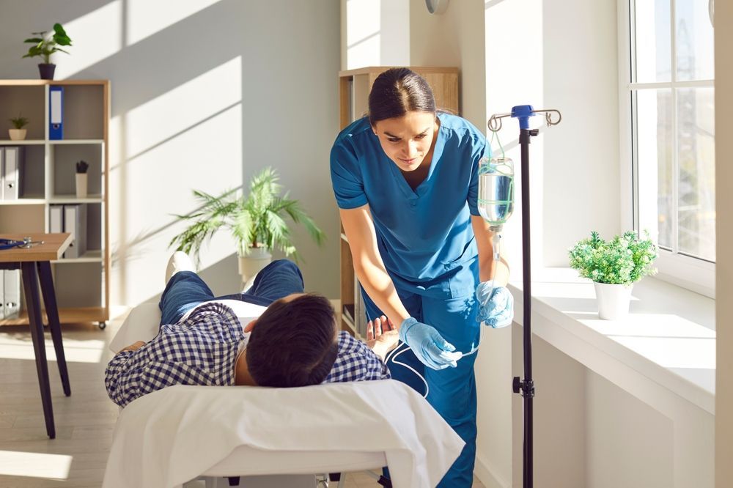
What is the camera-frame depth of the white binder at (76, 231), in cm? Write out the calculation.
Opposite edges: (75, 204), (75, 258)
Physical size across the view ≈ 33.3 cm
Size in the image = 258 - 204 = 54 px
Focal length ≈ 800 px
Distance = focal length * physical size / size in the image = 800 * 33.3 / 54 = 493.3 cm
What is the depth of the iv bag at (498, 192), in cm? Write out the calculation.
Opposite edges: (496, 157), (495, 227)
Physical size across the view ≈ 14.5 cm
Size in the image = sqrt((496 - 495)^2 + (227 - 157)^2) = 70 px
Distance = focal length * physical size / size in the image = 800 * 14.5 / 70 = 165.7 cm
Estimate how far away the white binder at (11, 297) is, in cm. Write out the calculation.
Opposite edges: (10, 270), (10, 317)
Physical size across the view ≈ 28.6 cm
Size in the image = 317 - 270 = 47 px
Distance = focal length * physical size / size in the image = 800 * 28.6 / 47 = 486.8 cm
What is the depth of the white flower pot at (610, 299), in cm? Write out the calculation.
Opposite edges: (593, 287), (633, 287)
Physical size across the view ≈ 9.5 cm
Size in the image = 633 - 593 = 40 px
Distance = focal length * physical size / size in the image = 800 * 9.5 / 40 = 190.0 cm
